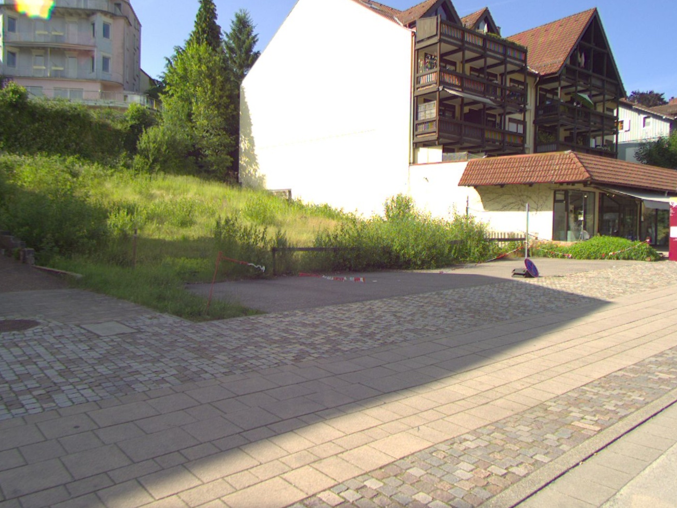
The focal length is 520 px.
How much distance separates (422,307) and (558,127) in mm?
36976

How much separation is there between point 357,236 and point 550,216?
13743 mm

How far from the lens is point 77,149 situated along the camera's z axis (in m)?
36.0

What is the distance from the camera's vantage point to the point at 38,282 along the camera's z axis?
10018 millimetres

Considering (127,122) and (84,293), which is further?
(127,122)

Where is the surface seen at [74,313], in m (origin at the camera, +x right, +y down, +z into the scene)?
(-3.96, 0.86, 7.51)

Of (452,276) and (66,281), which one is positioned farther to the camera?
(452,276)

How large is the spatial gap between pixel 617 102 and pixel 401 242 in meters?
38.1

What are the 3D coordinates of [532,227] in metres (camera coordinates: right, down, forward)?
(9.66, -1.33, 26.78)

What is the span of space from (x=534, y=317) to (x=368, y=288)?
12.1 feet

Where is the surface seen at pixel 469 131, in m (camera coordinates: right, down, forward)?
(7.96, -7.18, 32.02)

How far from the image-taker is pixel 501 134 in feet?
112

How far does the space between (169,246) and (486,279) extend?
9434mm

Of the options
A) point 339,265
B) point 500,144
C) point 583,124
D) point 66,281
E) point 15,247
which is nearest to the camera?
point 66,281

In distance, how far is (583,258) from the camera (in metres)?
22.2

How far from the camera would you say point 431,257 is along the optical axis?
713 inches

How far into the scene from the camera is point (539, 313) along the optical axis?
30.6 feet

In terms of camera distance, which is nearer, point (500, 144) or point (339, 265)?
point (339, 265)

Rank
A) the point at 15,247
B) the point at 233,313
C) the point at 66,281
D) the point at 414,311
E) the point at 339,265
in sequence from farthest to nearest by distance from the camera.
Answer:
the point at 339,265, the point at 15,247, the point at 66,281, the point at 414,311, the point at 233,313

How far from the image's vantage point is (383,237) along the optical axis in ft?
59.1

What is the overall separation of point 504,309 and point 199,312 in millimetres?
5350

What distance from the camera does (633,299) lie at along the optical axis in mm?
11381

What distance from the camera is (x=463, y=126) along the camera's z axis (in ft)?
103
